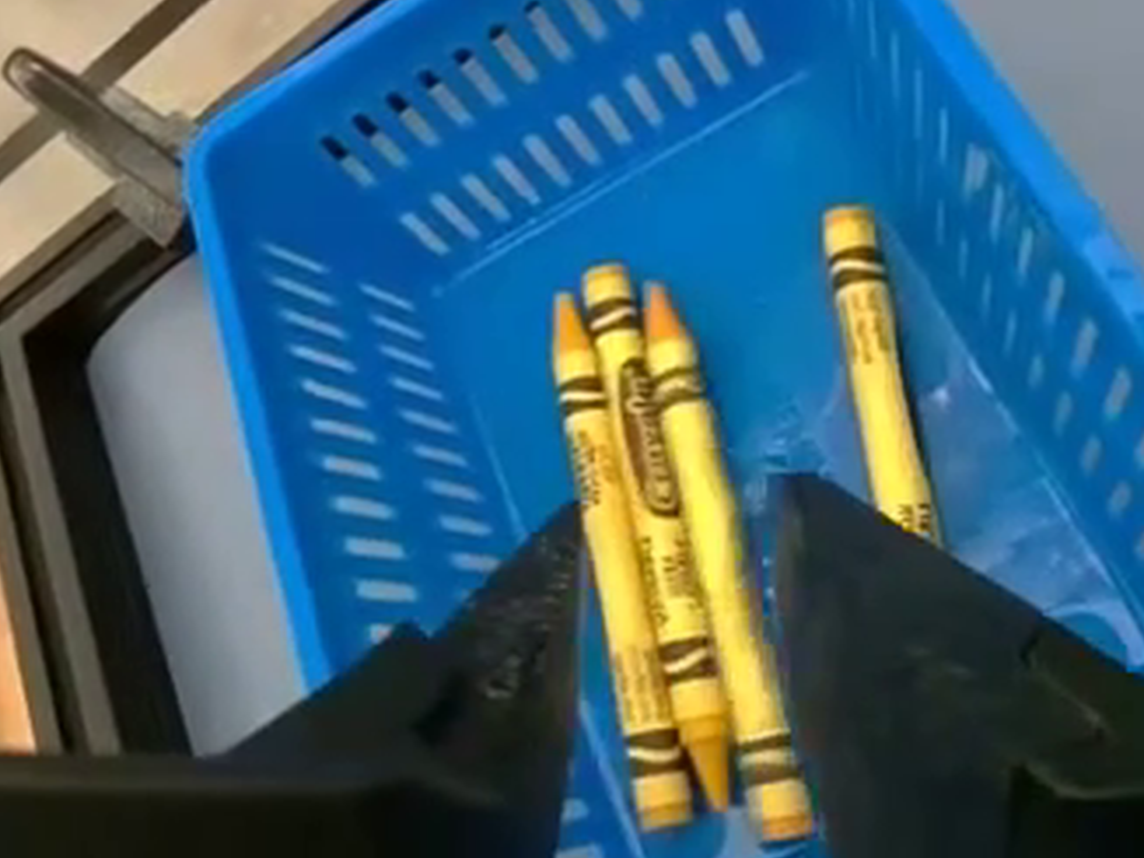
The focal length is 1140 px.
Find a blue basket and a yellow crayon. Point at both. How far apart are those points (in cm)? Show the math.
Blue basket: pixel (683, 64), depth ≈ 20.6 cm
Yellow crayon: pixel (774, 793), depth ≈ 16.8 cm
Offset across the image ≈ 11.8 cm
Depth offset = 20.6 − 16.8 = 3.8 cm
Straight-line distance = √(offset across the image² + depth offset²) = √(11.8² + 3.8²) = 12.4 cm
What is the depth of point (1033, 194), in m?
0.132
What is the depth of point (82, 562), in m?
0.233
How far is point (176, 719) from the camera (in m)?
0.225
